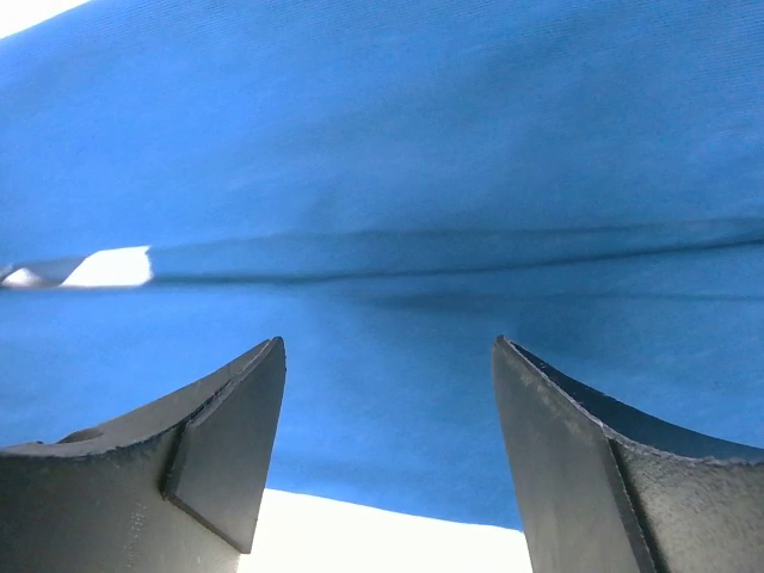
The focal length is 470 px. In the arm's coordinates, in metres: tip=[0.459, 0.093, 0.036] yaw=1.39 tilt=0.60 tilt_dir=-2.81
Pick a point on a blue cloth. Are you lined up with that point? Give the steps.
Blue cloth: at (388, 185)
Spot straight below the gripper: (407, 322)
Offset right in the image ≈ -0.007 m
Offset up in the image ≈ 0.049 m
Image right, in the arm's axes = (cos(yaw), sin(yaw)) = (cos(1.39), sin(1.39)) = (0.180, 0.984)
Image up, in the arm's axes = (-sin(yaw), cos(yaw)) = (-0.984, 0.180)
Move = offset right × image right + offset up × image up = -0.007 × (0.180, 0.984) + 0.049 × (-0.984, 0.180) = (-0.049, 0.002) m
New position = tip + move = (0.459, 0.093) + (-0.049, 0.002) = (0.410, 0.095) m
Length of the move = √((-0.049)² + 0.002²) = 0.049 m
Lined up (within 0.02 m)? 0.049 ≥ 0.02, so no
